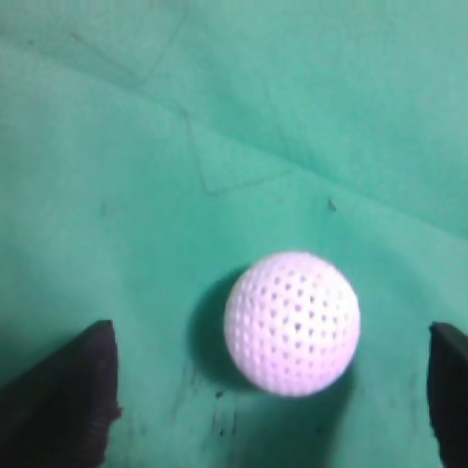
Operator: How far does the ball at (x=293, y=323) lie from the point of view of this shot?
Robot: 13.7 cm
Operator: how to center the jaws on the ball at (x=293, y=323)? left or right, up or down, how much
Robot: right by 0.7 cm, then down by 1.1 cm
